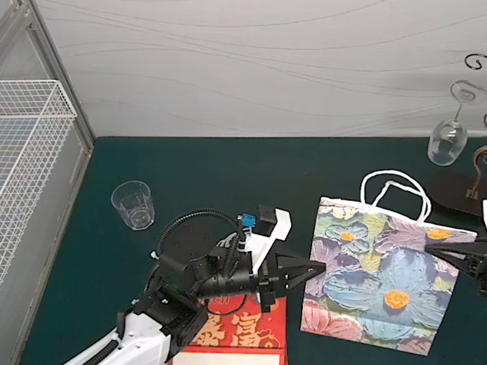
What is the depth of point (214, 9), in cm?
99.3
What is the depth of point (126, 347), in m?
0.531
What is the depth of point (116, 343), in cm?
52.1
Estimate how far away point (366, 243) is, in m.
0.646
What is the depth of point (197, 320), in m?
0.600
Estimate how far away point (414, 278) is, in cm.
66.1
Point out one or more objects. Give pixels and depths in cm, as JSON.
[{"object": "wine glass", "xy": [447, 140], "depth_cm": 94.8}]
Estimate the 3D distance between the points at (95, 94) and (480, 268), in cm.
98.3
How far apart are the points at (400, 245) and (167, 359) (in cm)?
34.3
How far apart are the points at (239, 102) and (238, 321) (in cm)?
56.2
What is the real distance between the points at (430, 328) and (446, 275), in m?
0.111
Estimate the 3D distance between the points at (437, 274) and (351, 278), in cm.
12.2
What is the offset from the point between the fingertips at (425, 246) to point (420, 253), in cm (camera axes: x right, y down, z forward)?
-0.3, 1.2, 1.7
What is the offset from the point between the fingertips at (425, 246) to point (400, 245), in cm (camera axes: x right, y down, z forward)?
-3.2, 0.0, 1.1
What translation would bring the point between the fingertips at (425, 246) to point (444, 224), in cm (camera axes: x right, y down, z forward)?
1.3, -3.3, -3.4
